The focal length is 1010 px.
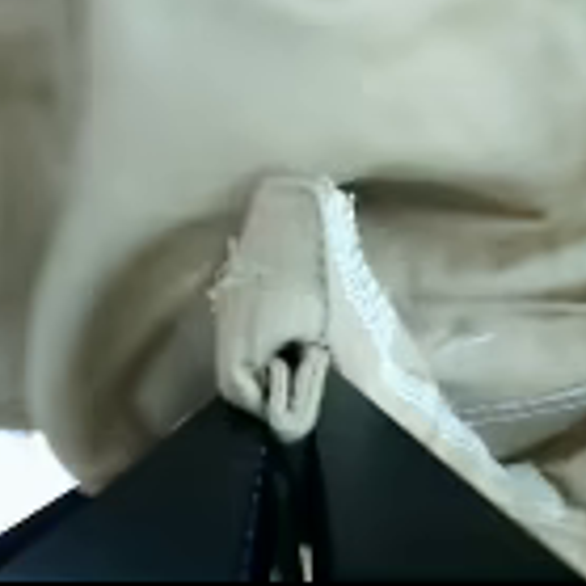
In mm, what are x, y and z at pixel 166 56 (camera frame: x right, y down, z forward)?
(-22, -41, 175)

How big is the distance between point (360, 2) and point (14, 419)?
155 millimetres

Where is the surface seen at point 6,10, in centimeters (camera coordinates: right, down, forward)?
(-6.5, -6.4, 22.4)

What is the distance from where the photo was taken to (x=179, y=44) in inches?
6.81

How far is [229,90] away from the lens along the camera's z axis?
0.179 metres

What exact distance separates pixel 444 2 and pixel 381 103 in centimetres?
2.1

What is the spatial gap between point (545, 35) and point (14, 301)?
0.143 metres

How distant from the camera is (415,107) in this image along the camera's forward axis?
182mm

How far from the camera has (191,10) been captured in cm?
16.8

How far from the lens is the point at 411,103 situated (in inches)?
7.15

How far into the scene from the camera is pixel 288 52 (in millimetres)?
173

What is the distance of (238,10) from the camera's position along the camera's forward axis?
0.167 m

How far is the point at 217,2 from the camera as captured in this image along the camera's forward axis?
0.545 feet

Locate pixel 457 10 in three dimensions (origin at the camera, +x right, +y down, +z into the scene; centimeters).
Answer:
(2.8, -4.9, 17.3)

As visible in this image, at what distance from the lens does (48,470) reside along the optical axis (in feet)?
0.968
